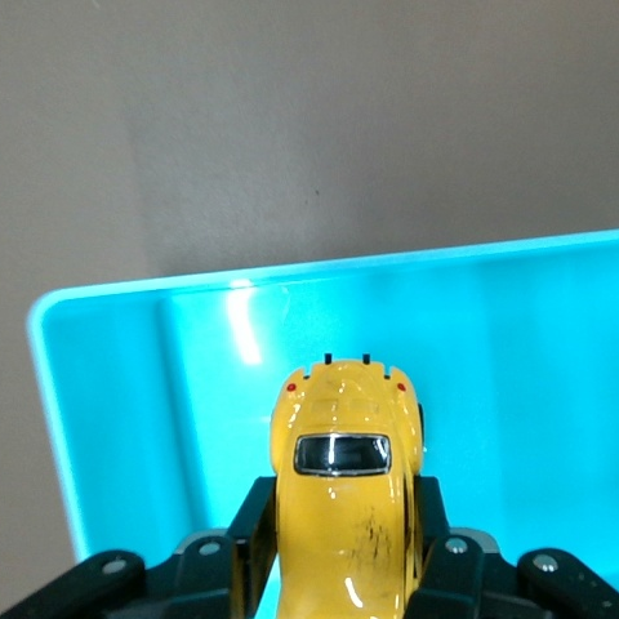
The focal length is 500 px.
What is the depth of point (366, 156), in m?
0.286
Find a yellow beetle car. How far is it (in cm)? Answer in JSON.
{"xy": [344, 435], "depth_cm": 13.6}
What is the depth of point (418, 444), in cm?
14.9
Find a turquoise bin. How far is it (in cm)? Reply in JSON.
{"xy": [597, 373], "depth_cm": 31.5}
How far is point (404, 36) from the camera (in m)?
0.281
